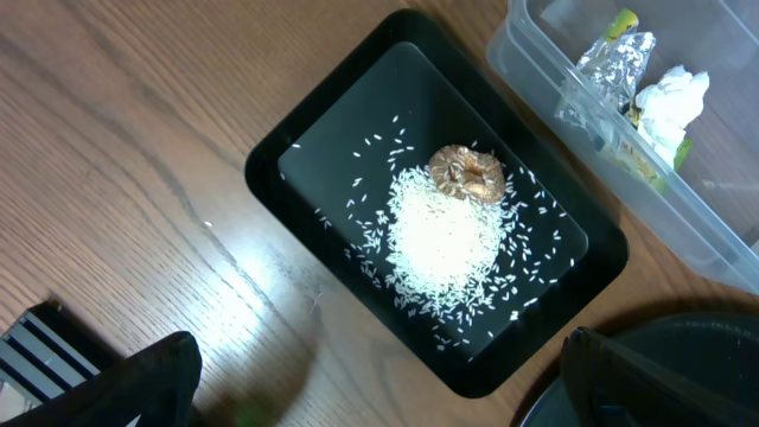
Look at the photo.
**how far do my fingers have to go to hit the black tray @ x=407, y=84, each way**
0.021 m to the right / 0.028 m up / 0.265 m forward

